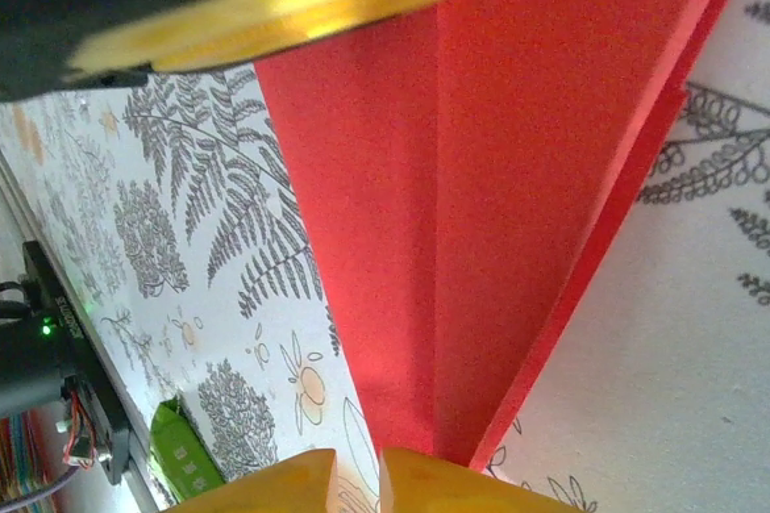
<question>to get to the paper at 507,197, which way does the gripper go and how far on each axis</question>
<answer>21 mm right, 51 mm up, 1 mm forward</answer>
